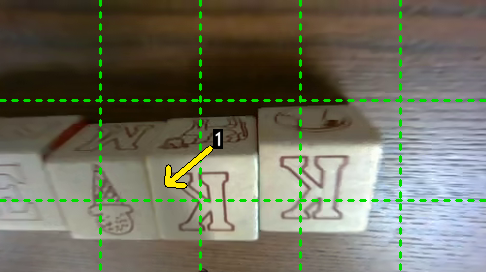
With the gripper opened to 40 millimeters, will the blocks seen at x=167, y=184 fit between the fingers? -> Yes.
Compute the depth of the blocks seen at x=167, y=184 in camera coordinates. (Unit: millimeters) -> Approximately 87 millimeters.
